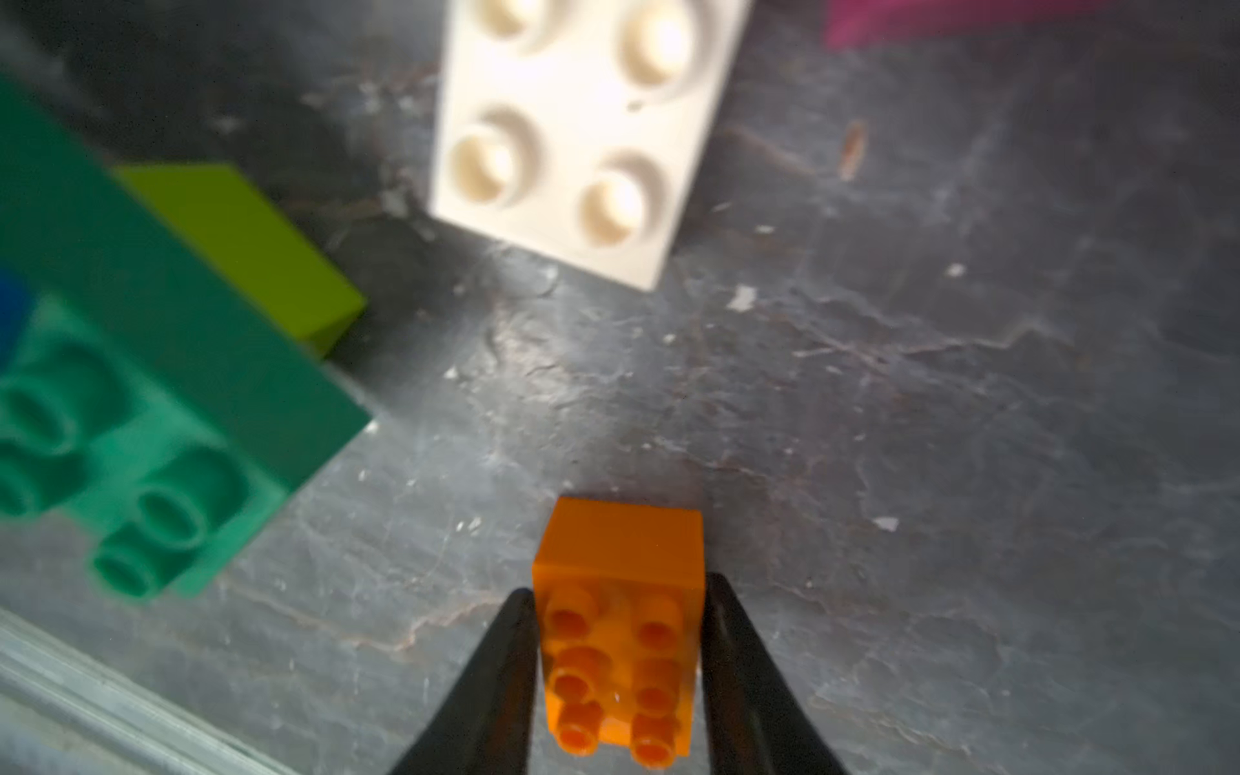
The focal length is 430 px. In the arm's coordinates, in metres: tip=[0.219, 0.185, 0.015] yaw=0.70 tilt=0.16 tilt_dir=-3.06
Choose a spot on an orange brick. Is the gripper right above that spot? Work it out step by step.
Orange brick: pixel (620, 557)
Spot straight below the gripper: (613, 622)
Gap right in the image ~ 0.002 m
Gap up in the image ~ 0.021 m
Image right, in the arm's axes = (cos(yaw), sin(yaw)) = (cos(0.70), sin(0.70)) = (0.765, 0.644)
Image up, in the arm's axes = (-sin(yaw), cos(yaw)) = (-0.644, 0.765)
Move = gap right * image right + gap up * image up = 0.002 * (0.765, 0.644) + 0.021 * (-0.644, 0.765) = (-0.012, 0.017) m
New position = tip + move = (0.219, 0.185) + (-0.012, 0.017) = (0.207, 0.202) m
Distance to move = sqrt((-0.012)**2 + 0.017**2) = 0.021 m
Lined up (within 0.02 m)? 0.021 >= 0.02, so no
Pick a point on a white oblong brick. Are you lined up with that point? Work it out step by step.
White oblong brick: pixel (577, 134)
Spot straight below the gripper: (613, 622)
Gap right in the image ~ -0.003 m
Gap up in the image ~ 0.088 m
Image right, in the arm's axes = (cos(yaw), sin(yaw)) = (cos(0.70), sin(0.70)) = (0.765, 0.644)
Image up, in the arm's axes = (-sin(yaw), cos(yaw)) = (-0.644, 0.765)
Move = gap right * image right + gap up * image up = -0.003 * (0.765, 0.644) + 0.088 * (-0.644, 0.765) = (-0.059, 0.065) m
New position = tip + move = (0.219, 0.185) + (-0.059, 0.065) = (0.160, 0.250) m
Distance to move = sqrt((-0.059)**2 + 0.065**2) = 0.088 m
Lined up (within 0.02 m)? 0.088 >= 0.02, so no
